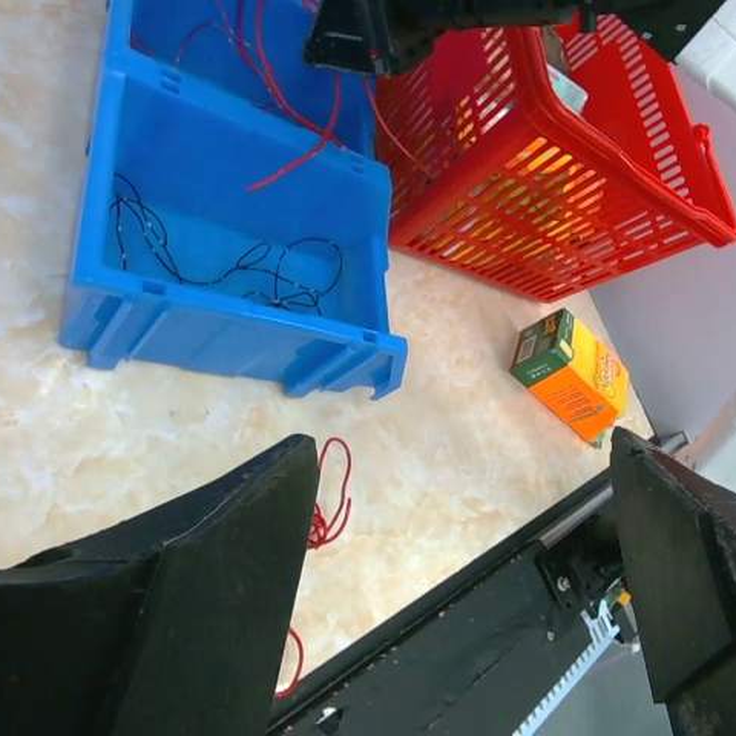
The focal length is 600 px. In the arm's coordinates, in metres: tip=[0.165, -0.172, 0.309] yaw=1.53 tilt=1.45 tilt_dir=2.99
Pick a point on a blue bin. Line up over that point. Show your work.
Blue bin: pixel (262, 287)
Where the gripper would land: (126, 602)
Gap right in the image ≈ 0.036 m
Gap up in the image ≈ 0.246 m
Image right, in the arm's axes = (cos(yaw), sin(yaw)) = (cos(1.53), sin(1.53)) = (0.041, 0.999)
Image up, in the arm's axes = (-sin(yaw), cos(yaw)) = (-0.999, 0.041)
Move = gap right * image right + gap up * image up = 0.036 * (0.041, 0.999) + 0.246 * (-0.999, 0.041) = (-0.244, 0.046) m
New position = tip + move = (0.165, -0.172) + (-0.244, 0.046) = (-0.079, -0.126) m
Length of the move = sqrt((-0.244)^2 + 0.046^2) = 0.248 m
Already lined up (within 0.02 m)? 0.248 >= 0.02, so no
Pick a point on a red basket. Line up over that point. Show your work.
Red basket: pixel (546, 200)
Where the gripper would land: (126, 602)
Gap right in the image ≈ 0.219 m
Gap up in the image ≈ 0.350 m
Image right, in the arm's axes = (cos(yaw), sin(yaw)) = (cos(1.53), sin(1.53)) = (0.041, 0.999)
Image up, in the arm's axes = (-sin(yaw), cos(yaw)) = (-0.999, 0.041)
Move = gap right * image right + gap up * image up = 0.219 * (0.041, 0.999) + 0.350 * (-0.999, 0.041) = (-0.341, 0.233) m
New position = tip + move = (0.165, -0.172) + (-0.341, 0.233) = (-0.176, 0.061) m
Length of the move = sqrt((-0.341)^2 + 0.233^2) = 0.413 m
Already lined up (within 0.02 m)? 0.413 >= 0.02, so no
